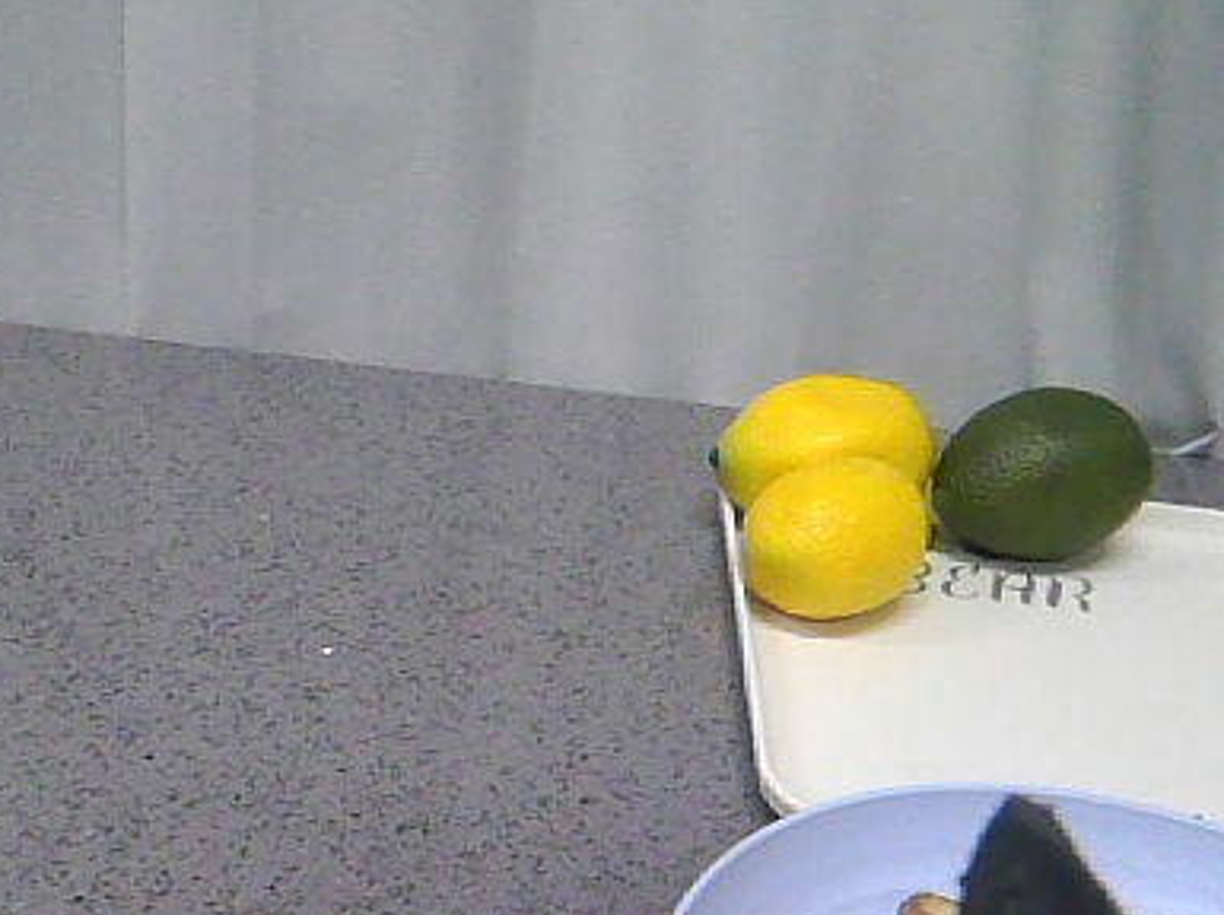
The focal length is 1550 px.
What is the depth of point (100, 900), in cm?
40.0
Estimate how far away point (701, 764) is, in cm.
48.1
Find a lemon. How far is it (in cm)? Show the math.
Location: (837, 532)
Edge pixels: (742, 538), (926, 538)
Size in pixels = 926 - 742 = 184 px
Actual size ≈ 6.4 cm
Depth = focal length × actual size / size in pixels = 1550 × 6.4 / 184 = 53.9 cm
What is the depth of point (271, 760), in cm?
46.2
